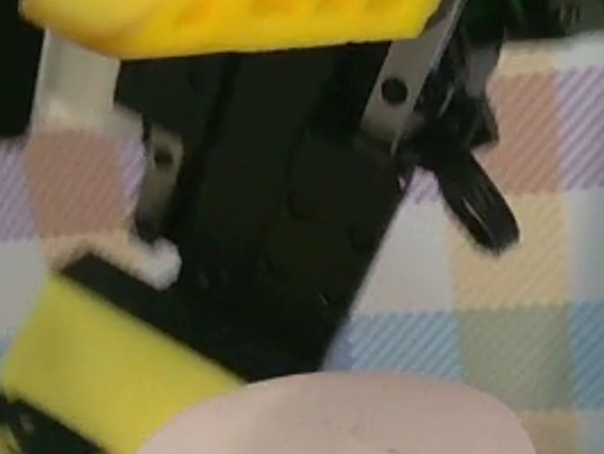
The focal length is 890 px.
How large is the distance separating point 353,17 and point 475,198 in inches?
3.63

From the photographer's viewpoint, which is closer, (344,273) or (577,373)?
(344,273)

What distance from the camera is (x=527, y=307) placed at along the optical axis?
0.692 metres

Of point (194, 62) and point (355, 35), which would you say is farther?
point (194, 62)

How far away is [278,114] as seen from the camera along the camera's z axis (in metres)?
0.188

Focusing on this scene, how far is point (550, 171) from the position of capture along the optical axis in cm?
66.8

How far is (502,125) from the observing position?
67.0 centimetres

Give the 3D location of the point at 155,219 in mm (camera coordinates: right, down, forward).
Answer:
(-35, -2, 217)

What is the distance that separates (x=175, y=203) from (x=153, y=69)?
3.5cm

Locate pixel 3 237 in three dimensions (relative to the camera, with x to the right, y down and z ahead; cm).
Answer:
(-26.1, 1.0, 78.7)

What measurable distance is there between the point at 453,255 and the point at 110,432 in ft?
1.818

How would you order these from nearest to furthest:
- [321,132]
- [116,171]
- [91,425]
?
[91,425], [321,132], [116,171]

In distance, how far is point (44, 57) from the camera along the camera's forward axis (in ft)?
0.684

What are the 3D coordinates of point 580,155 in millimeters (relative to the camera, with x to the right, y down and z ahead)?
(206, -52, 661)

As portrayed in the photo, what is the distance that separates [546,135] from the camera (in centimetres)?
66.4

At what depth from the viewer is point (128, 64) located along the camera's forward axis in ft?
0.645

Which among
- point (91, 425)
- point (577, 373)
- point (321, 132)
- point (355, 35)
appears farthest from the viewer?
point (577, 373)

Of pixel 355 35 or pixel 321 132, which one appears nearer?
pixel 355 35

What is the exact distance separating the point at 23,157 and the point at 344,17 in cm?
67.9

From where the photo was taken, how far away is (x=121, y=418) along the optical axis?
0.557ft

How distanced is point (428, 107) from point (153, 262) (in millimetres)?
593

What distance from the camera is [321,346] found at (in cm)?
20.1

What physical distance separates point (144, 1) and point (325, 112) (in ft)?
0.289
